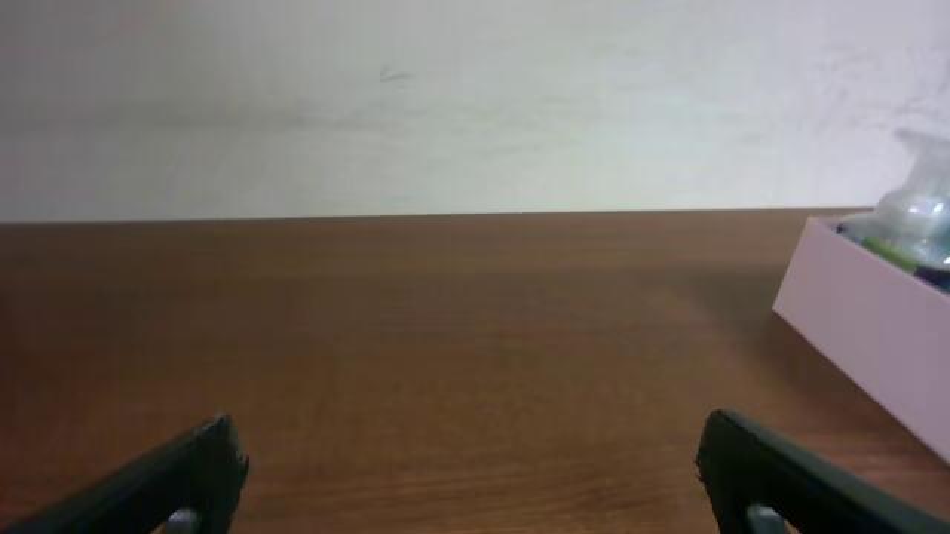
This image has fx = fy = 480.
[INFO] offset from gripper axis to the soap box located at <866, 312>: Right 11.3 inches; down 4.3 inches.
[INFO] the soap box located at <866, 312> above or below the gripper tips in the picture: Above.
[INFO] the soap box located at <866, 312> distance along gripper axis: 9.0 inches.
